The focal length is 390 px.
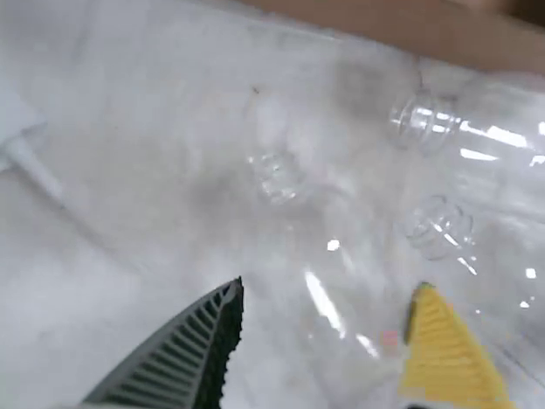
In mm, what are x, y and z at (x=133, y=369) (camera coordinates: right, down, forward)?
(-29, 35, 84)

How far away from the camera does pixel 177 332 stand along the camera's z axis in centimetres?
9.5

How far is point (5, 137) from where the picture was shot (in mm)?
125

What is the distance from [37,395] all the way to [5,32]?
4.86 inches

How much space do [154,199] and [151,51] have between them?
0.159 feet

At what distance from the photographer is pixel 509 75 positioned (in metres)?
0.135

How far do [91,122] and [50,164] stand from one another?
0.064 feet

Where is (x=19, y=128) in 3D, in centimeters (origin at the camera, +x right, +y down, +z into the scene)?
(-8.0, -2.4, 12.6)

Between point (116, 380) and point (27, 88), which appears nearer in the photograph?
point (116, 380)

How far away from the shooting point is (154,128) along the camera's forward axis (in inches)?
5.18

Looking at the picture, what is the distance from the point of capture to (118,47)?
4.88 inches

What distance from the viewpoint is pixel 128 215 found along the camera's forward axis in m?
0.137

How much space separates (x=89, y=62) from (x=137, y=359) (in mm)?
91

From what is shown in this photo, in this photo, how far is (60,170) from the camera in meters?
0.131

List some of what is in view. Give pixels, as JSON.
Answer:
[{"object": "box wall", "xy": [411, 25]}]

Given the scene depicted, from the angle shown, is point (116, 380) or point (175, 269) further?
point (175, 269)

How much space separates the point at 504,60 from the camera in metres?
0.130
